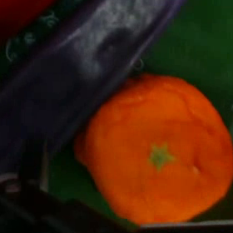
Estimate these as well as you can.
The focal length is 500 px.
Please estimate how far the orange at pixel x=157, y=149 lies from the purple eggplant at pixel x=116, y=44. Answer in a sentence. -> A straight line from the orange at pixel x=157, y=149 to the purple eggplant at pixel x=116, y=44 would be 4.4 centimeters long.
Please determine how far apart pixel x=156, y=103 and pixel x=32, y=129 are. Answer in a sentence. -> A straight line from pixel x=156, y=103 to pixel x=32, y=129 would be 4.9 centimeters long.
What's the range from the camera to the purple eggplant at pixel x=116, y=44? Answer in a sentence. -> The camera's distance to the purple eggplant at pixel x=116, y=44 comes out to 20.0 centimeters.
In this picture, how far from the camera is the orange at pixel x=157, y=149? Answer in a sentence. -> The z-distance from the camera to the orange at pixel x=157, y=149 is 19.4 centimeters.
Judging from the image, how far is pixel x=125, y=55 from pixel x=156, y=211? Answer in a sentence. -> Measured in 3D, the distance from pixel x=125, y=55 to pixel x=156, y=211 is 6.1 centimeters.
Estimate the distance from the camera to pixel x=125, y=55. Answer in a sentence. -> The camera sees pixel x=125, y=55 at a depth of 20.1 centimeters.
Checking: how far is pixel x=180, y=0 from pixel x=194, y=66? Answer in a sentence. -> The real-world distance between pixel x=180, y=0 and pixel x=194, y=66 is approximately 4.6 centimeters.
